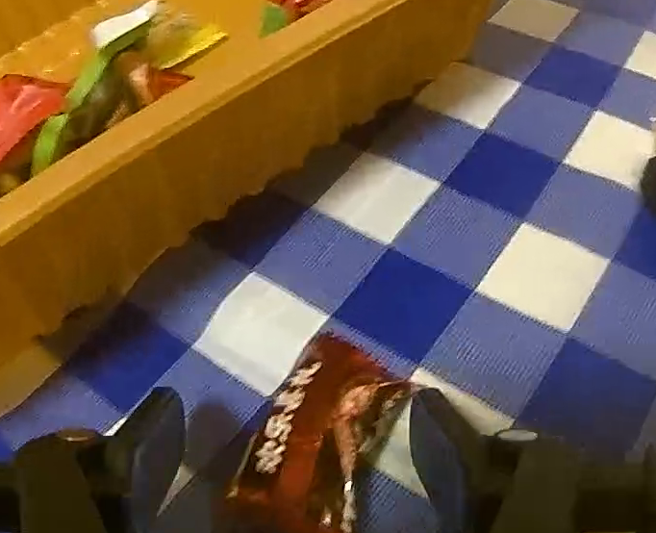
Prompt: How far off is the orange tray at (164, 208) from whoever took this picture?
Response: roughly 19.3 cm

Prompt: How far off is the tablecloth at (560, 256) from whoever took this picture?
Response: roughly 19.3 cm

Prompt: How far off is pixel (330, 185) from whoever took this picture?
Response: roughly 22.1 cm

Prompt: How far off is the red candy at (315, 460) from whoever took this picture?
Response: roughly 15.4 cm

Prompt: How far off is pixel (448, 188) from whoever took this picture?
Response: roughly 21.4 cm

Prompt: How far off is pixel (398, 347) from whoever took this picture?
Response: roughly 18.4 cm

